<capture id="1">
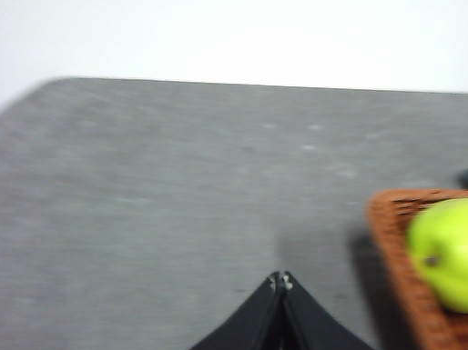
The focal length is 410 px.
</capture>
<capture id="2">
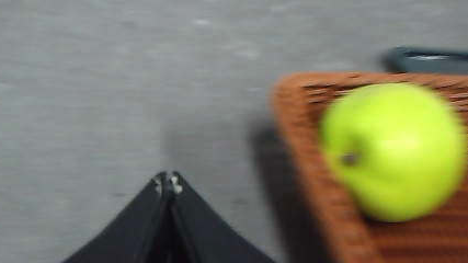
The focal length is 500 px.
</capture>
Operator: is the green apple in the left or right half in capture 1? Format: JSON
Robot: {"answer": "right"}
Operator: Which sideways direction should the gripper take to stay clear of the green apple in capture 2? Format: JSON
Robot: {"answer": "left"}
